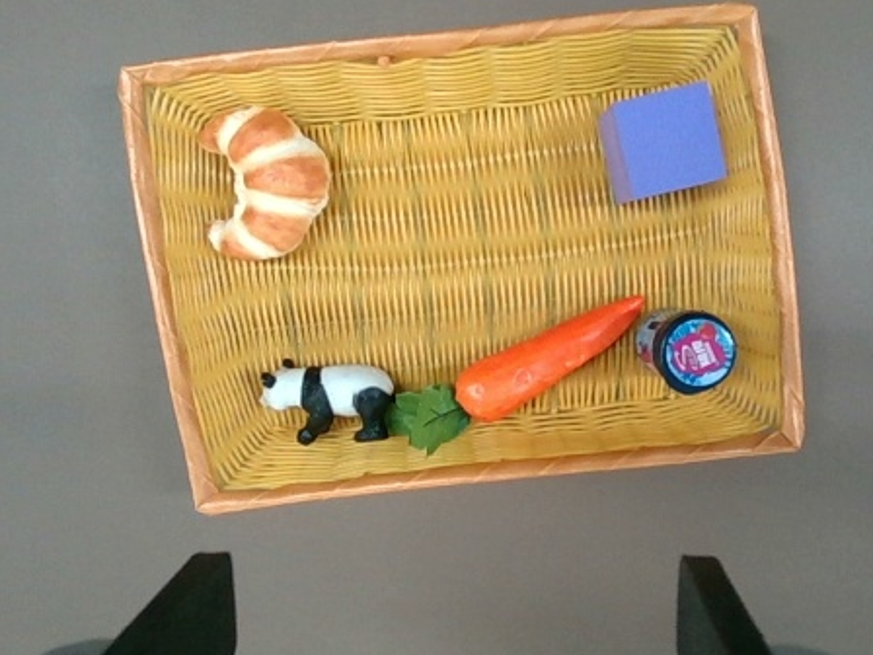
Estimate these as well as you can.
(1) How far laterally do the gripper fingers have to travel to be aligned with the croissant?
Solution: left 0.130 meters
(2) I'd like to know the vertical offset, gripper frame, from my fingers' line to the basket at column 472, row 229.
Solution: up 0.089 meters
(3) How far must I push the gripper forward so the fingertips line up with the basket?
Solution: 0.372 meters
